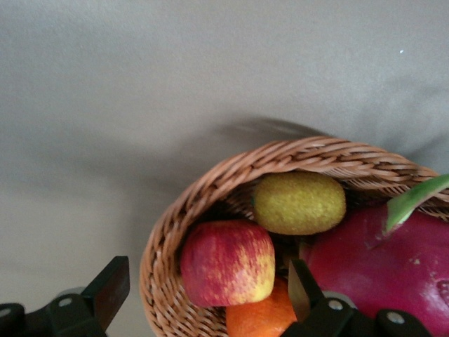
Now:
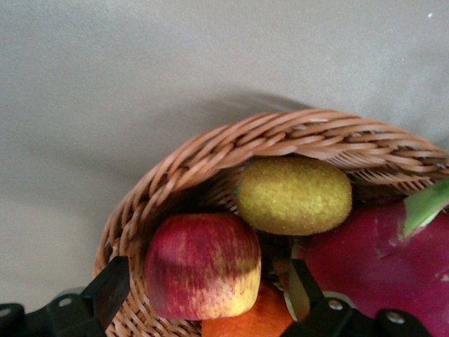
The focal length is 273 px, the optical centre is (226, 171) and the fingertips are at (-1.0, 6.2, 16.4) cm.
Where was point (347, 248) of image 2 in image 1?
[343, 243]
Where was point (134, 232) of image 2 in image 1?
[174, 239]
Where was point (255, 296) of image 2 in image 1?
[272, 285]
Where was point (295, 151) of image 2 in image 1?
[298, 167]
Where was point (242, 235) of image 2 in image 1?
[259, 237]
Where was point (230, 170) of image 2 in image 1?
[245, 183]
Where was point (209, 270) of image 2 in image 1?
[236, 265]
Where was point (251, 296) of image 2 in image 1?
[269, 285]
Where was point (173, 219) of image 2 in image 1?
[203, 226]
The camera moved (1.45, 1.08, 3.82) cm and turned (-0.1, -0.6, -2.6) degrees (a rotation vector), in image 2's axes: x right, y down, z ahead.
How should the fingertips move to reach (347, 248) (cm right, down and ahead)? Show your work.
In image 1: (343, 243)
Lens distortion: small
Without the rotation = (343, 243) rotated by (0.1, 0.6, 2.6) degrees = (343, 248)
Disparity in x = 343 - 347 = -4 px, too small to triangulate
Depth by eye ≈ 14.6 cm
Right of the camera = (x - centre x) · depth / focal length = (347 - 226) · 14.6 / 273 = 6.5 cm
Down from the camera = (y - centre y) · depth / focal length = (248 - 171) · 14.6 / 273 = 4.1 cm
From the fingertips = (right, down, depth) - fingertips = (6.5, 4.1, 14.6) - (-1.0, 6.2, 16.4) = (7.5, -2.1, -1.8) cm
Between the fingers? no
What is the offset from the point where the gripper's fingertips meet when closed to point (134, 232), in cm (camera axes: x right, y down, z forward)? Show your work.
In image 1: (174, 239)
Lens distortion: small
Without the rotation = (174, 239) rotated by (0.1, 0.6, 2.6) degrees = (174, 236)
Disparity in x = 174 - 134 = 40 px
Pixels from centre = 174 - 226 = -52 px
Depth = (focal length · move right - pixels from centre · move ahead) / disparity = (273 · 1.45 - (-52) · 3.82) / 40 = (395.85 - (-198.64)) / 40 = 594.49 / 40 = 14.9 cm
Right of the camera = (x - centre x) · depth / focal length = (134 - 226) · 14.9 / 273 = -5.0 cm
Down from the camera = (y - centre y) · depth / focal length = (232 - 171) · 14.9 / 273 = 3.3 cm
From the fingertips = (right, down, depth) - fingertips = (-5.0, 3.3, 14.9) - (-1.0, 6.2, 16.4) = (-4.0, -2.9, -1.5) cm
Between the fingers? no
